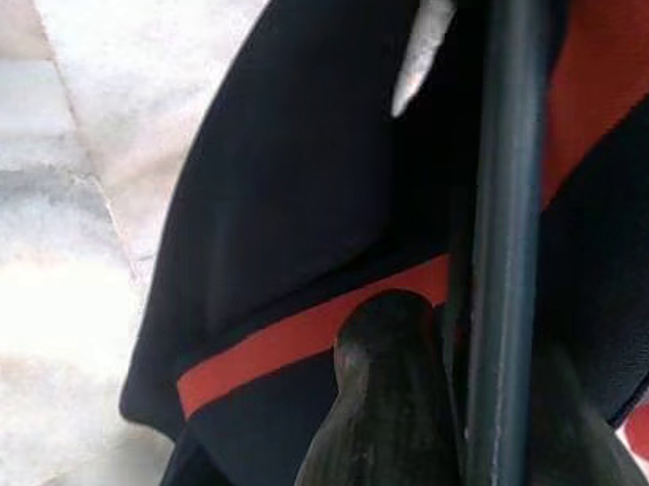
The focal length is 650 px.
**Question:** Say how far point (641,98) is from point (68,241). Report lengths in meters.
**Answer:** Around 0.788 meters, point to point.

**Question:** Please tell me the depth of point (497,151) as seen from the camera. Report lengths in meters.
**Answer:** 0.062 meters, roughly.

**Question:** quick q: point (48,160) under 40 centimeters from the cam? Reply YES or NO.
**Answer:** NO

